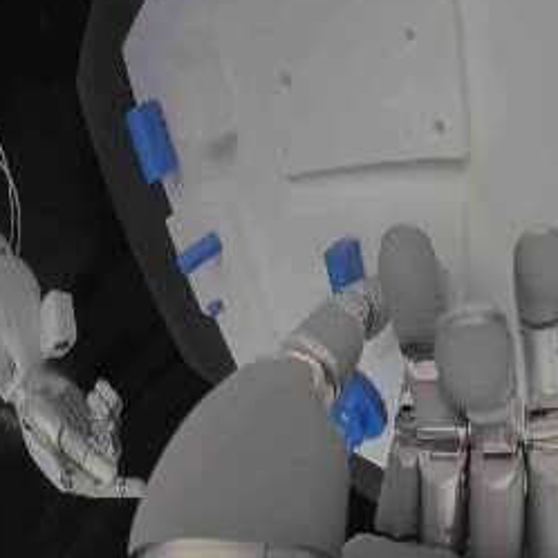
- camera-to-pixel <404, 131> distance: 113 millimeters
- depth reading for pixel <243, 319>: 302 millimeters
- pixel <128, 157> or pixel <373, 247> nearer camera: Pixel <373, 247>
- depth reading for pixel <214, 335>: 444 millimeters
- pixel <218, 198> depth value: 257 millimeters
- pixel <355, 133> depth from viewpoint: 132 millimeters
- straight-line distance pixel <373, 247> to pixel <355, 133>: 48 millimeters
